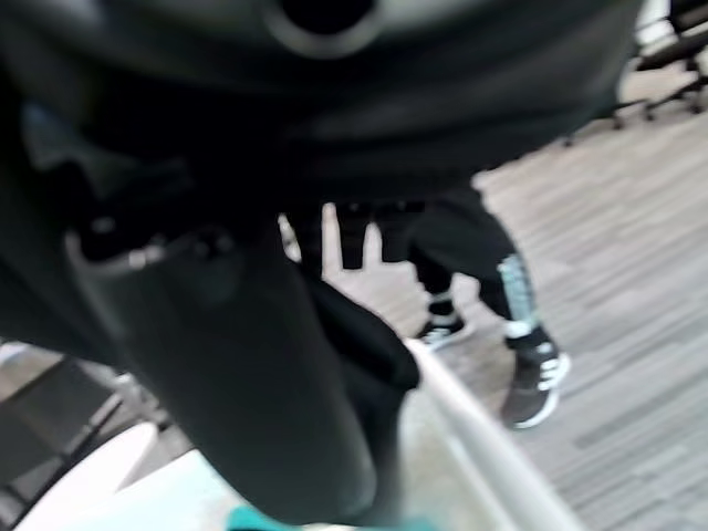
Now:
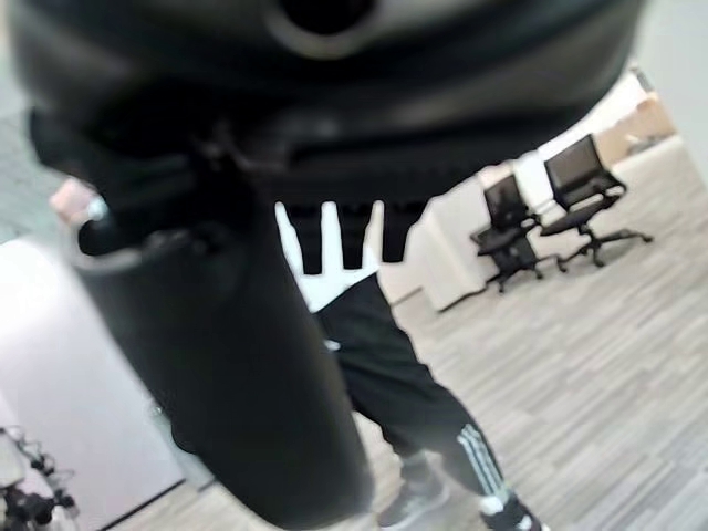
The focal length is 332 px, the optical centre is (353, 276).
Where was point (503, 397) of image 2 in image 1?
[545, 249]
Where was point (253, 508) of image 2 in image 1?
on the gripper
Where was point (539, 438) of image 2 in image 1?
[575, 284]
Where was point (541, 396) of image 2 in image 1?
[587, 248]
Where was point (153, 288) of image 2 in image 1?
on the gripper
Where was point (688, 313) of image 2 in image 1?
out of view
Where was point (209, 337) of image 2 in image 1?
on the gripper
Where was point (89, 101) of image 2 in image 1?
on the gripper
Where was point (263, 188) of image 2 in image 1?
on the gripper
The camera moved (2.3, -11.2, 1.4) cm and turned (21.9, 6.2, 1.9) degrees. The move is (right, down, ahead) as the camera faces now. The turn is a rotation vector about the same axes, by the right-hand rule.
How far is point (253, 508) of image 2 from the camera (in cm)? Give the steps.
In image 1: it moves with the camera, so can't triangulate
Depth ≈ 8.5 cm
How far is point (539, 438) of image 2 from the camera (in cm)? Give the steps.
In image 1: (575, 284)
Lens distortion: small
Without the rotation = (575, 284) rotated by (-21.9, -6.2, -1.9) degrees = (543, 407)
Parallax in y = 407 - 438 = -31 px
Pixels from centre = 407 - 276 = 131 px
Depth = (focal length · move down - pixels from centre · move ahead) / parallax = (332 · (-11.2) - 131 · 1.4) / (-31) = (-3718.4 - 183.4) / (-31) = -3901.8 / (-31) = 125.9 cm
